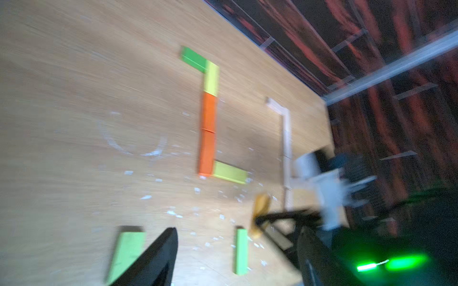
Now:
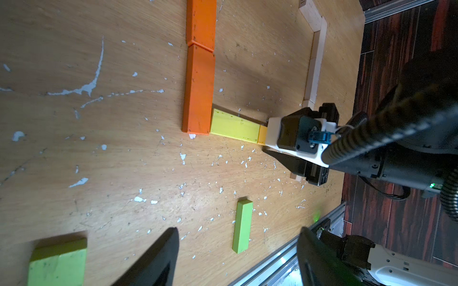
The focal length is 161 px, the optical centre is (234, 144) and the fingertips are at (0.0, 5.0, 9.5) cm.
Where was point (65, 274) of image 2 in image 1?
[134, 245]
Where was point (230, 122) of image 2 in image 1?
[225, 169]
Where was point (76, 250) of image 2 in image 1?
[140, 232]
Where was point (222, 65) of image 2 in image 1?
[220, 139]
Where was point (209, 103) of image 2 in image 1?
[212, 158]
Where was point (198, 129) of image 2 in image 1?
[206, 172]
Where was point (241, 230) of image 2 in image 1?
[239, 254]
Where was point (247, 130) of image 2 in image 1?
[237, 174]
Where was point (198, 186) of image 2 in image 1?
[206, 211]
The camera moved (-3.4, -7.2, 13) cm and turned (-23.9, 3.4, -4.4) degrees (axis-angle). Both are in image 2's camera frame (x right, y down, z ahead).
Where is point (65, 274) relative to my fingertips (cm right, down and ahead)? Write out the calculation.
Match in image 1: (134, 245)
Lens distortion: small
Corrected for the turn = (134, 245) rotated by (23.9, -3.4, 4.4) degrees = (131, 162)
Parallax in y = 162 - 274 = -112 px
Pixels from centre = 162 - 144 = 18 px
Depth = (focal length * move down - pixels from centre * move ahead) / parallax = (161 * (-7.2) - 18 * 13) / (-112) = (-1159.2 - 234) / (-112) = -1393.2 / (-112) = 12.4 cm
Right of the camera ≈ -13.2 cm
Down from the camera ≈ 9.4 cm
Offset = (right, down, depth) - fingertips = (-13.2, 9.4, 12.4) - (0.0, 5.0, 9.5) = (-13.2, 4.4, 2.9) cm
Between the fingers? no
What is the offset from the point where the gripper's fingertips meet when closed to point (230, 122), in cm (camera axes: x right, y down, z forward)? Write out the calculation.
Match in image 1: (225, 169)
Lens distortion: small, but non-square pixels can throw off triangulation
Depth by eye ≈ 21.9 cm
Right of the camera ≈ -0.6 cm
Down from the camera ≈ -2.8 cm
Offset = (right, down, depth) - fingertips = (-0.6, -2.8, 21.9) - (0.0, 5.0, 9.5) = (-0.6, -7.8, 12.4) cm
Between the fingers? no
